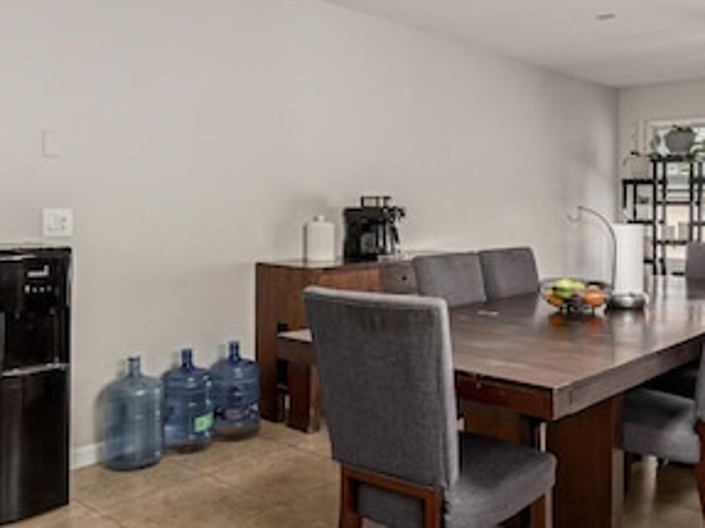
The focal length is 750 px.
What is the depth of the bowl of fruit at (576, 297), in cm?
310.4
